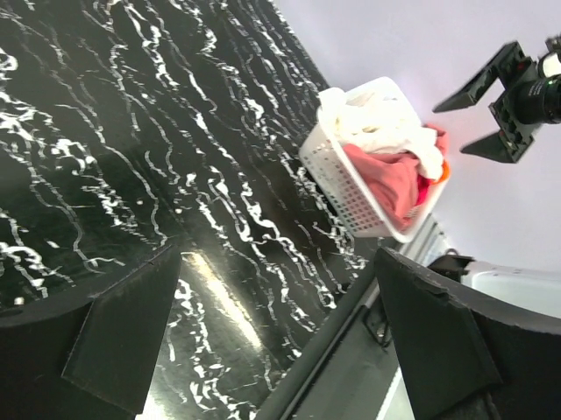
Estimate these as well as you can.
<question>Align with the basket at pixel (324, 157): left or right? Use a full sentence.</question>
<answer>For alignment with the basket, the direction of travel is right.</answer>
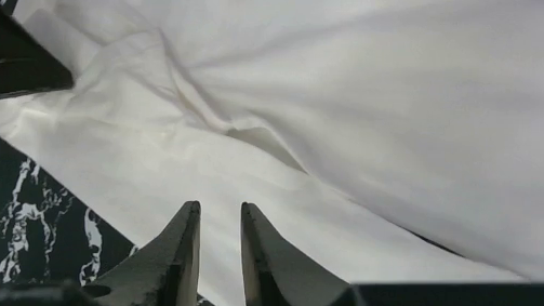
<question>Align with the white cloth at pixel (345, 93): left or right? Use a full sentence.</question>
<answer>For alignment with the white cloth at pixel (345, 93), the direction of travel is right.</answer>
